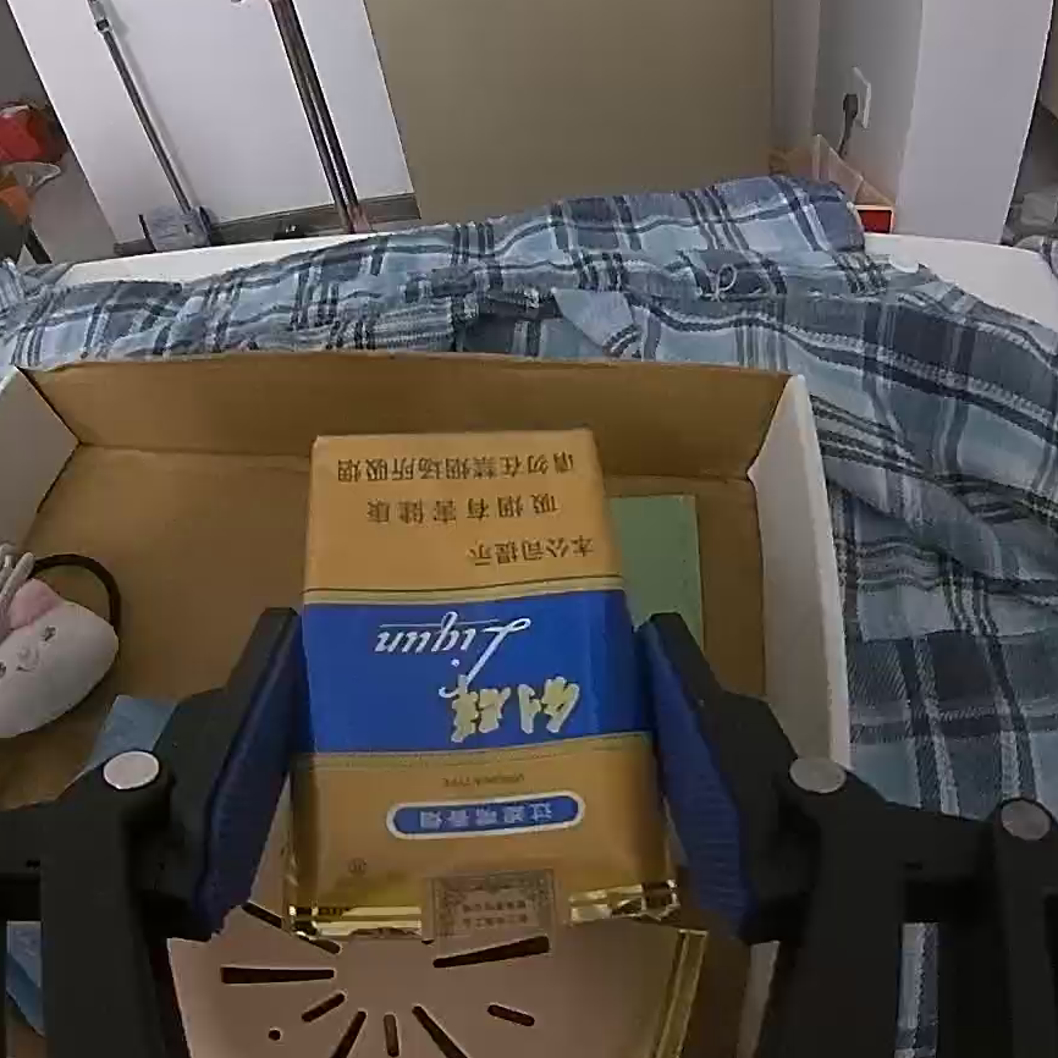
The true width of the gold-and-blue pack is 52 millimetres.
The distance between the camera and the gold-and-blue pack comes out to 113 millimetres.
